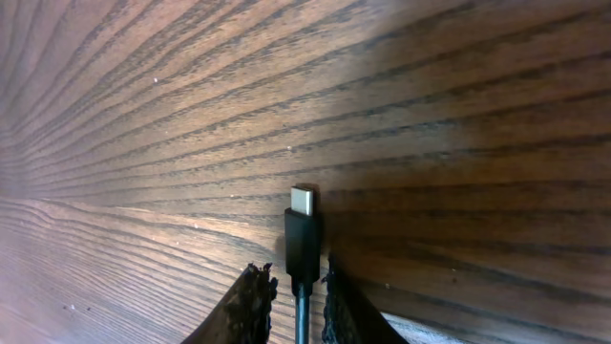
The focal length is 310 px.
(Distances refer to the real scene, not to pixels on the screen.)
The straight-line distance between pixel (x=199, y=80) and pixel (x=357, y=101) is 6 cm.
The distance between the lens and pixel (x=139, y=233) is 16 cm.
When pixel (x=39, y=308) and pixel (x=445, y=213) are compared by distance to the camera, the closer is pixel (x=445, y=213).
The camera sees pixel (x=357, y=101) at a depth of 8 cm.
